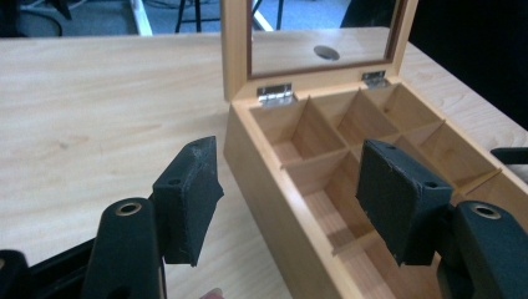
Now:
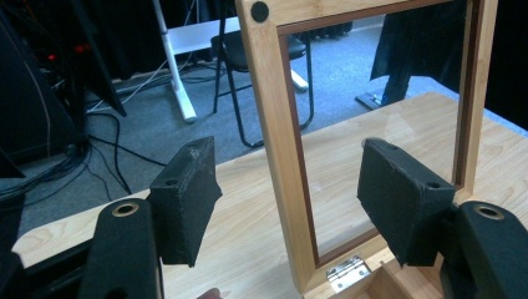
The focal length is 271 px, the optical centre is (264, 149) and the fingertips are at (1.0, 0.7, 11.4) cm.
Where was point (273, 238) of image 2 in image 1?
[212, 96]
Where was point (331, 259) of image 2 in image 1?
[263, 77]
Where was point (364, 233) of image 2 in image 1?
[300, 67]
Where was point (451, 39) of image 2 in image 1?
out of view
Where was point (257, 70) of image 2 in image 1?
out of view
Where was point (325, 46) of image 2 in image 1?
out of view
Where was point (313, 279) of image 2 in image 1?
[243, 90]
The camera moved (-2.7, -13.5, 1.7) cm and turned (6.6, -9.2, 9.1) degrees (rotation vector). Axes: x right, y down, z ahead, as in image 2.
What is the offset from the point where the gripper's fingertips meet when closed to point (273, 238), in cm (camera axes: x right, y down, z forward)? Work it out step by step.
Match in image 1: (212, 96)
Lens distortion: small
Without the rotation = (212, 96) rotated by (-6.6, 9.2, -9.1) degrees = (251, 134)
Disparity in y = 134 − 238 = -104 px
Pixels from centre = 134 − 149 = -15 px
Depth = (focal length × move down − pixels from centre × move ahead) / disparity = (271 × (-13.5) − (-15) × 1.7) / (-104) = (-3658.5 − (-25.5)) / (-104) = -3633 / (-104) = 34.9 cm
Right of the camera = (x − centre x) × depth / focal length = (273 − 264) × 34.9 / 271 = 1.2 cm
Down from the camera = (y − centre y) × depth / focal length = (238 − 149) × 34.9 / 271 = 11.5 cm
From the fingertips = (right, down, depth) − fingertips = (1.2, 11.5, 34.9) − (1.0, 0.7, 11.4) = (0.2, 10.8, 23.5) cm
Would closing now pinch that exact spot? no
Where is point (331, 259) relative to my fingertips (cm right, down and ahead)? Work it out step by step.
Match in image 1: (263, 77)
Lens distortion: small
Without the rotation = (263, 77) rotated by (-6.6, 9.2, -9.1) degrees = (297, 107)
Disparity in y = 107 − 259 = -152 px
Pixels from centre = 107 − 149 = -42 px
Depth = (focal length × move down − pixels from centre × move ahead) / disparity = (271 × (-13.5) − (-42) × 1.7) / (-152) = (-3658.5 − (-71.4)) / (-152) = -3587.1 / (-152) = 23.6 cm
Right of the camera = (x − centre x) × depth / focal length = (331 − 264) × 23.6 / 271 = 5.8 cm
Down from the camera = (y − centre y) × depth / focal length = (259 − 149) × 23.6 / 271 = 9.6 cm
From the fingertips = (right, down, depth) − fingertips = (5.8, 9.6, 23.6) − (1.0, 0.7, 11.4) = (4.8, 8.9, 12.2) cm
Would closing now pinch that exact spot? no
